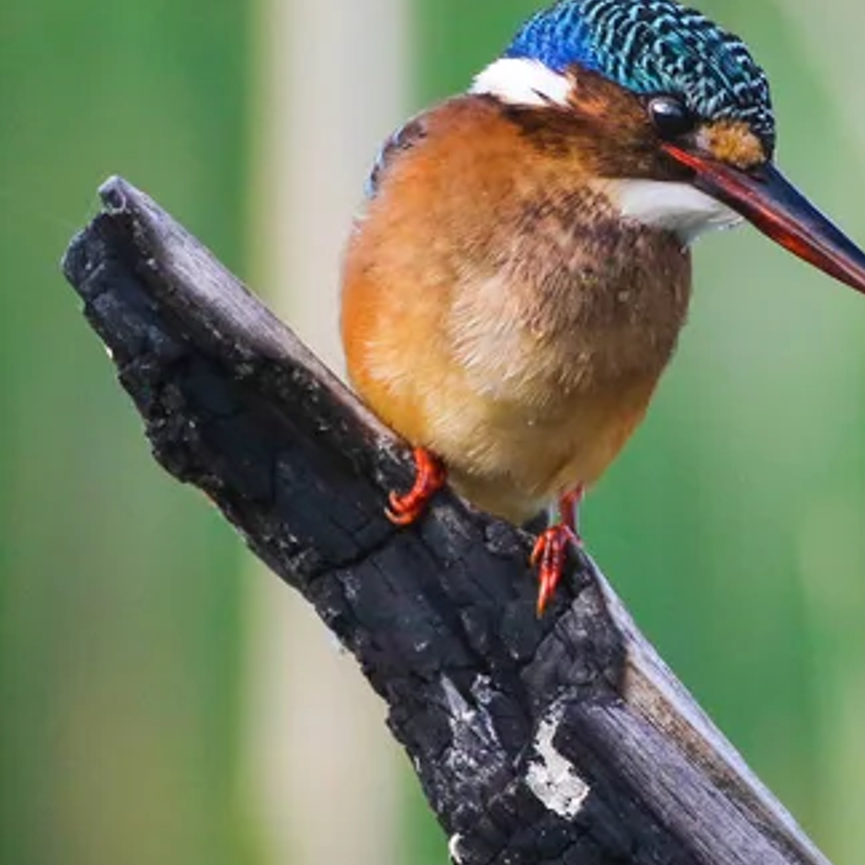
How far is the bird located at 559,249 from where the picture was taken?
44.6 centimetres.
